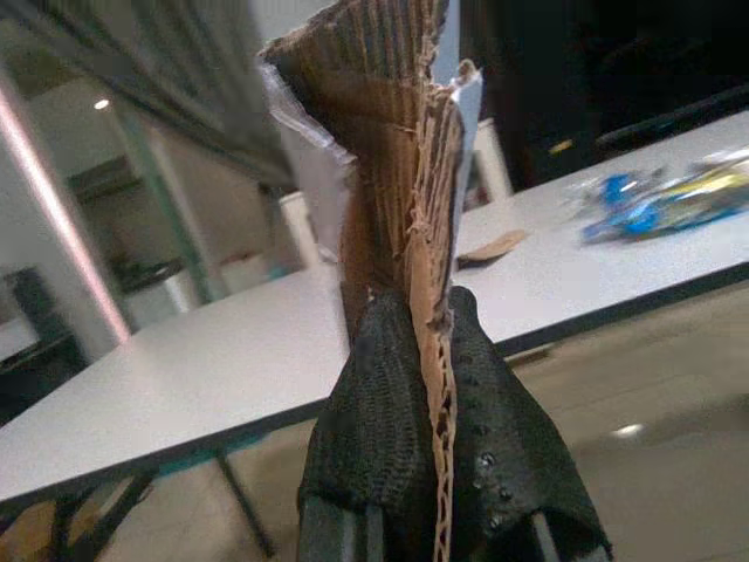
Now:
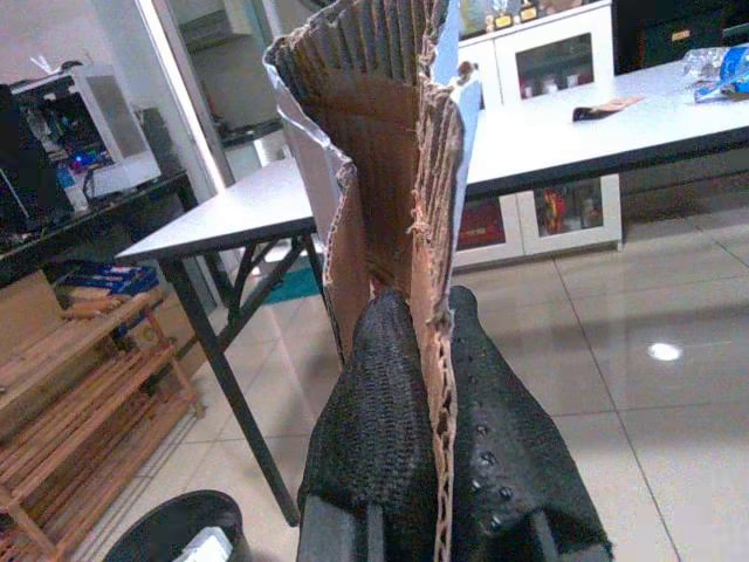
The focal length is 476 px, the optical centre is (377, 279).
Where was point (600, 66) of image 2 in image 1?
[493, 183]
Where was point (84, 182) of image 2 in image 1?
out of view
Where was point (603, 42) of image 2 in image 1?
[492, 158]
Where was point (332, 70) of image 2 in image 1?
moved
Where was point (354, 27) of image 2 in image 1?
moved
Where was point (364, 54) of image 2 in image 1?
moved
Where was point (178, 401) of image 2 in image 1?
out of view
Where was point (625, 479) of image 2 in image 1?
out of view
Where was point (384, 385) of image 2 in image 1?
on the gripper
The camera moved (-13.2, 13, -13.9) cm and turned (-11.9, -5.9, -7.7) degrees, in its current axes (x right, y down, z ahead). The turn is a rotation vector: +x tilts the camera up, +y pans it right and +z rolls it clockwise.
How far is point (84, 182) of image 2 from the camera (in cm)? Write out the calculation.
In image 1: out of view, so can't triangulate
Depth by eye ≈ 162.6 cm
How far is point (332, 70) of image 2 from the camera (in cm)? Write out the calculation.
In image 1: it moved, so can't triangulate
Depth by eye ≈ 12.7 cm
